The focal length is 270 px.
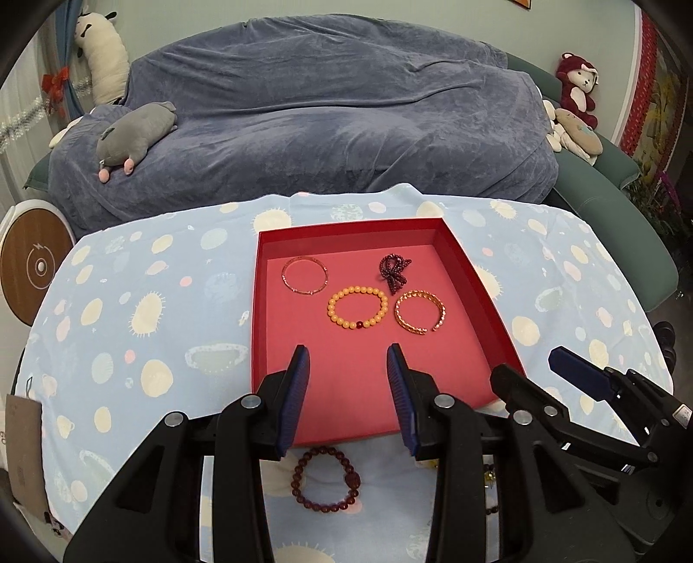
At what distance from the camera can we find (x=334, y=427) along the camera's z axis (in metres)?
0.217

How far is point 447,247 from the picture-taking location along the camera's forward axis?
1.097 feet

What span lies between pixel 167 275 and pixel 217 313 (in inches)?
4.66

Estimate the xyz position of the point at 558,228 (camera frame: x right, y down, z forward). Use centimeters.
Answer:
(46.7, -11.8, 44.5)

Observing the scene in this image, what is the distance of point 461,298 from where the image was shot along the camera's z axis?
311mm

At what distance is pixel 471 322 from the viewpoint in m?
0.290

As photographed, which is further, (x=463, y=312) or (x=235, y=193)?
(x=235, y=193)

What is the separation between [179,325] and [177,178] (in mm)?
692

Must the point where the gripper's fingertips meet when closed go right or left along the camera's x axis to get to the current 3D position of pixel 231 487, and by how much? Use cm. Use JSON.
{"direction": "left", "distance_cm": 2.8}

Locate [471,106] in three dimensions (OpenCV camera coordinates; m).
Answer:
(0.565, -0.796, 0.928)

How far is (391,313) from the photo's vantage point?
29.9 cm

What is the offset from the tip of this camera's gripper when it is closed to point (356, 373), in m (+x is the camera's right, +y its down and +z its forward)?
(0.009, 0.056, 0.122)

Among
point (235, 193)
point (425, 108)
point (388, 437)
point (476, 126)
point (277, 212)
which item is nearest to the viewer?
point (388, 437)

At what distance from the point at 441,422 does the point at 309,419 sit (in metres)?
0.179

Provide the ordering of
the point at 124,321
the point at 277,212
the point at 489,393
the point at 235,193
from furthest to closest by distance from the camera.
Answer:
the point at 235,193 → the point at 277,212 → the point at 124,321 → the point at 489,393

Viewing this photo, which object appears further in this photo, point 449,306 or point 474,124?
point 474,124

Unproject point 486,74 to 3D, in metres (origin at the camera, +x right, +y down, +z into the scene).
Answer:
(0.707, -1.047, 0.904)

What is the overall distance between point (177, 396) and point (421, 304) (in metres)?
0.295

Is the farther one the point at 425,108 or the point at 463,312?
the point at 425,108

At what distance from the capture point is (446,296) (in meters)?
0.315

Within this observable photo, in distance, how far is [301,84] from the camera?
91.3cm

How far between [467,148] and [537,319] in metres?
0.770

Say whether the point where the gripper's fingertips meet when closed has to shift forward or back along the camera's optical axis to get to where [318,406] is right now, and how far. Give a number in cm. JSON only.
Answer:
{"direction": "forward", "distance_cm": 9.8}

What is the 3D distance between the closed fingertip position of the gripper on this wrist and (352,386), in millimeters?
131

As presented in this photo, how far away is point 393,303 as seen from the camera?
12.13 inches

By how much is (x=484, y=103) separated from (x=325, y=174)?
87.8cm

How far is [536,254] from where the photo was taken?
14.90 inches
